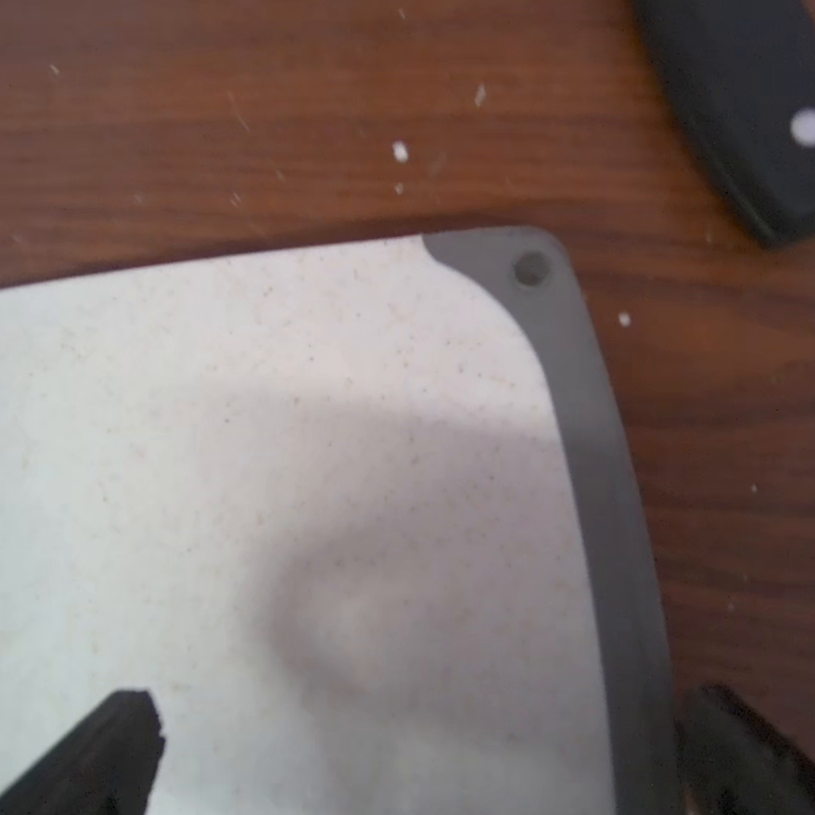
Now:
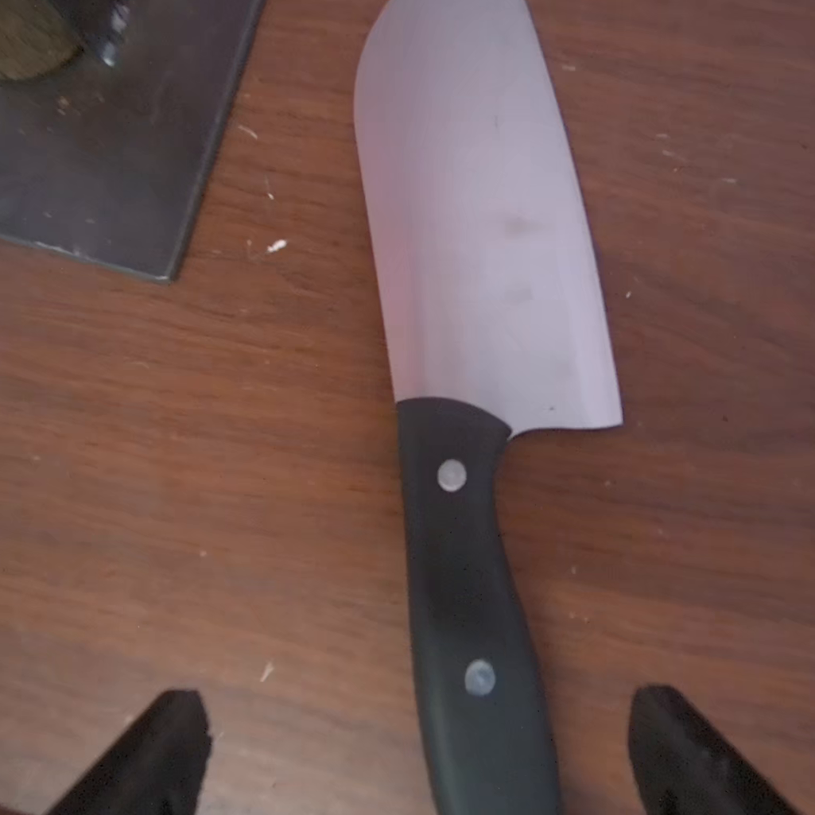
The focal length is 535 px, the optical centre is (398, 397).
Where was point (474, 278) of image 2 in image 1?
out of view
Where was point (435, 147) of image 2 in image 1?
out of view
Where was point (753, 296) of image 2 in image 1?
out of view
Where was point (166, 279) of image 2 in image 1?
out of view
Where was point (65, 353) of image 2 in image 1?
out of view
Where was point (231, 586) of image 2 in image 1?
[447, 29]
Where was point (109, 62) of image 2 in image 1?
out of view
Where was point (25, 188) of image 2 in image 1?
out of view
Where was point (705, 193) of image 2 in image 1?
out of view
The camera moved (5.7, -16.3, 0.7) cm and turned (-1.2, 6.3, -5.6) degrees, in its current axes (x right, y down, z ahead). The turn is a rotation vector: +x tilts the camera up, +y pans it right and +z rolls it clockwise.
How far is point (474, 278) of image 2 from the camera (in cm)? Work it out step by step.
Match in image 1: out of view, so can't triangulate
Estimated depth ~ 16.5 cm
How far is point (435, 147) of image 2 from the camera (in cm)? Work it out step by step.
Match in image 1: out of view, so can't triangulate
Estimated depth ~ 17.2 cm
